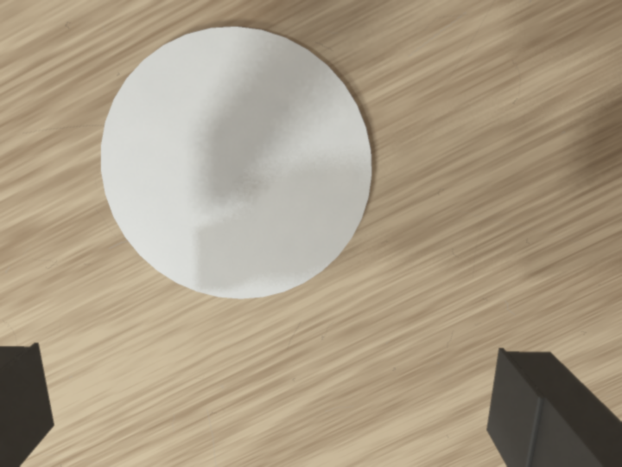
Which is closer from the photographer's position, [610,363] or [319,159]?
[319,159]

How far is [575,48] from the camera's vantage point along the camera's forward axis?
0.15 m

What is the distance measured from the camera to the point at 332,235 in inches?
6.25

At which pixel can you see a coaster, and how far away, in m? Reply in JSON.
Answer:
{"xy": [236, 163], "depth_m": 0.151}

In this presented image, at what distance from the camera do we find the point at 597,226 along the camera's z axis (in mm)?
168

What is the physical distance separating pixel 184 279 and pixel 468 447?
149mm

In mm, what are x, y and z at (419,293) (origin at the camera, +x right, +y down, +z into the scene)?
(45, 25, 170)

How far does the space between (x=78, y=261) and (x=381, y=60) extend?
0.14 meters

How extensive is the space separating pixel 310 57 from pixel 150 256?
0.09 metres

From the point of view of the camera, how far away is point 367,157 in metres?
0.15

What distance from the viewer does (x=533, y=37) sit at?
151 millimetres

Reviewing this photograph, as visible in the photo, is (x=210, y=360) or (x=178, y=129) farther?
(x=210, y=360)

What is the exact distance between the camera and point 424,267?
168 millimetres

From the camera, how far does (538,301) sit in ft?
0.57

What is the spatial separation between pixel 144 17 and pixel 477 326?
0.18m

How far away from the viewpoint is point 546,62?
15.3cm

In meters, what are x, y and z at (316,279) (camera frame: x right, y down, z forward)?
(0.002, 0.019, 0.166)
